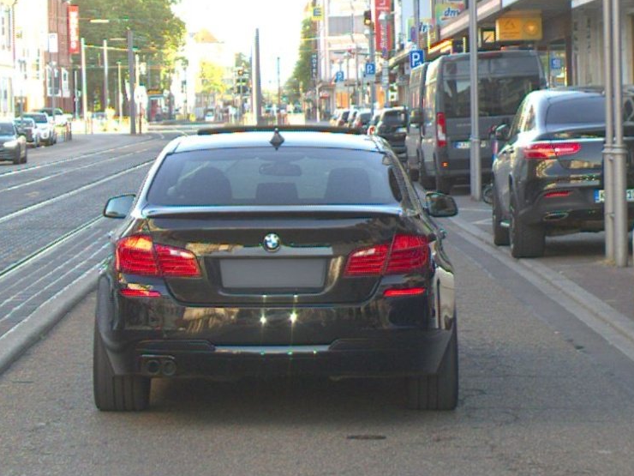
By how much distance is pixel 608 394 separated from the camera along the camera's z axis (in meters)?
16.2

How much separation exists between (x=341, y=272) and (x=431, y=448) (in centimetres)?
94

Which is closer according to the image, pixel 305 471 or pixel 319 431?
pixel 305 471

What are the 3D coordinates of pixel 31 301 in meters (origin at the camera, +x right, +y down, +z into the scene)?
(-2.23, 0.49, 22.87)

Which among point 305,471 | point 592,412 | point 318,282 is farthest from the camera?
point 592,412

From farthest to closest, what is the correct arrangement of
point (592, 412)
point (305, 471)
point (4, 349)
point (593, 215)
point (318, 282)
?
point (593, 215) → point (4, 349) → point (592, 412) → point (318, 282) → point (305, 471)

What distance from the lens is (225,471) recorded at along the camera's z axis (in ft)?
42.3

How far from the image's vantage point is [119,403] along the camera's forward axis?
14.8 metres

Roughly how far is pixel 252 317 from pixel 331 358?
1.38 feet

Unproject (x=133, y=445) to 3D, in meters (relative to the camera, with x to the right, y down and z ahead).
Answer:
(-0.87, 0.97, 13.84)

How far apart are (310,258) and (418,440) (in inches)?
39.5

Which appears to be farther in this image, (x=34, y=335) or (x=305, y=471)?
(x=34, y=335)

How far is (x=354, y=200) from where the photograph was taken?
14159mm

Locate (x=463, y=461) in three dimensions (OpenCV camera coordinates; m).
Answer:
(0.66, 1.00, 13.25)

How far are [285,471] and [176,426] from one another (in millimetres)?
1837

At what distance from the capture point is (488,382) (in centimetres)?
1684

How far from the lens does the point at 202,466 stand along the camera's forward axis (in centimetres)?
1298

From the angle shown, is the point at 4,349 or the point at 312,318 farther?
the point at 4,349

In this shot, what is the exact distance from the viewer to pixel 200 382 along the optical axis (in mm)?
14503

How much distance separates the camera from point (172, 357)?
45.9ft

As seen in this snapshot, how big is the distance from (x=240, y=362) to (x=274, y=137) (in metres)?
2.02

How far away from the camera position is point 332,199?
45.9ft

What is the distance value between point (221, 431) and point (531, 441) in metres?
1.52
